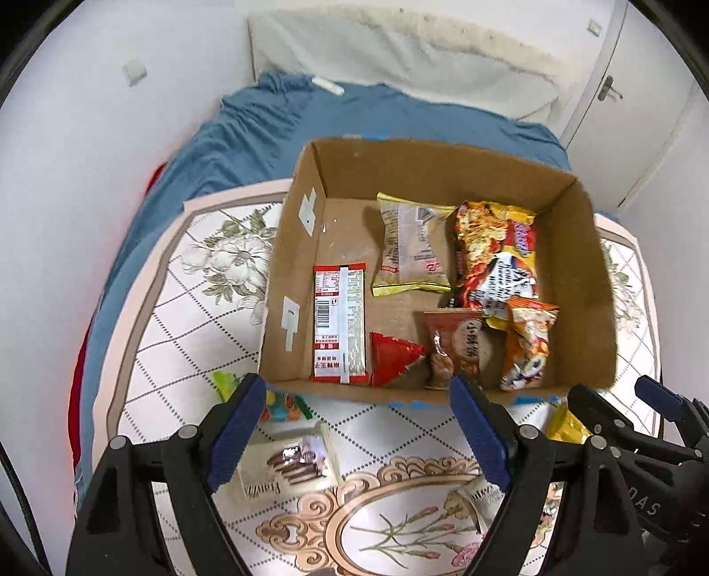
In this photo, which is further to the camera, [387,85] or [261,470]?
[387,85]

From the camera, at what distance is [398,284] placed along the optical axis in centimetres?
29.3

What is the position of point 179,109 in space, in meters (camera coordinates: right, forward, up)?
(-0.579, 0.578, 0.618)

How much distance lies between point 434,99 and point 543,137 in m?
0.542

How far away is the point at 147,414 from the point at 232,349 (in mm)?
136

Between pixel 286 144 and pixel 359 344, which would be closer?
pixel 359 344

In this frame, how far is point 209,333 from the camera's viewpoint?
277 millimetres

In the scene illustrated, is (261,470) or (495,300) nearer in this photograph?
(261,470)

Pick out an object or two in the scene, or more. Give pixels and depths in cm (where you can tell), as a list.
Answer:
- candy bag [283, 406]: 25.4 cm
- white door [621, 110]
- open cardboard box [443, 161]: 25.7 cm
- white biscuit box [292, 465]: 22.0 cm
- blue sheet [354, 115]: 87.2 cm

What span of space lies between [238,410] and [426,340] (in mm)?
232

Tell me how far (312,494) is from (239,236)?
12.22 inches

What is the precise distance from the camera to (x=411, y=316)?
0.970 ft

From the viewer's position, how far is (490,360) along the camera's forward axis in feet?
0.862

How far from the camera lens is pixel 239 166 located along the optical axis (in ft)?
2.155

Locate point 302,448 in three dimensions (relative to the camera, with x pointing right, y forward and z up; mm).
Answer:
(-53, 232, -145)

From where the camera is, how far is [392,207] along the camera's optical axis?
27.4 centimetres

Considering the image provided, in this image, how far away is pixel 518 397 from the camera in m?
0.170

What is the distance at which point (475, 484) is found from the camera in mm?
231
